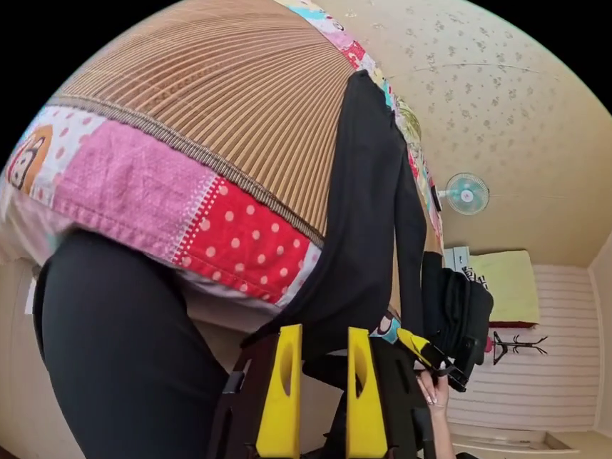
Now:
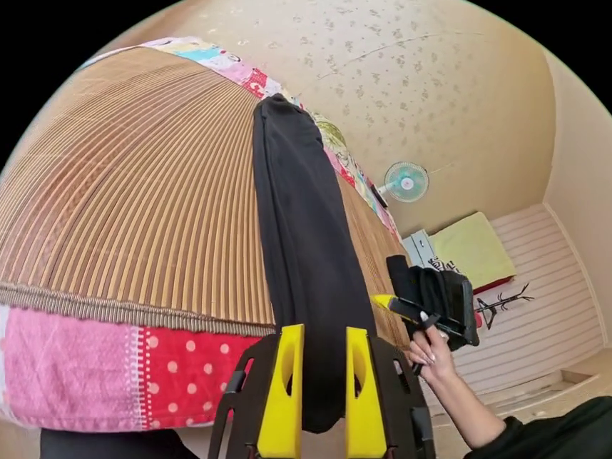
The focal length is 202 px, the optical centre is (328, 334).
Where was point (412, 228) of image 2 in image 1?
[457, 241]
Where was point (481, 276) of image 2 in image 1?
[504, 312]
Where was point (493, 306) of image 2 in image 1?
[506, 345]
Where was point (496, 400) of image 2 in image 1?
[477, 435]
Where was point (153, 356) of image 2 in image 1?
[218, 200]
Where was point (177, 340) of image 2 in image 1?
[242, 199]
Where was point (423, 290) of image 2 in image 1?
[448, 292]
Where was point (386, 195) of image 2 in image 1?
[443, 199]
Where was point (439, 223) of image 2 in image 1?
[483, 247]
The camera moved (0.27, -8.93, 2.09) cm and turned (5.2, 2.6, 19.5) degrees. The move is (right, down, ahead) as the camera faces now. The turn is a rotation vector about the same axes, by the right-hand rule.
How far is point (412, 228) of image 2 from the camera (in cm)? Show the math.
Same point in image 1: (457, 241)
Lens distortion: too large to triangulate
Depth ≈ 259.7 cm
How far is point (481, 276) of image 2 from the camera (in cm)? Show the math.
Same point in image 1: (504, 312)
Lens distortion: too large to triangulate
Depth ≈ 230.3 cm
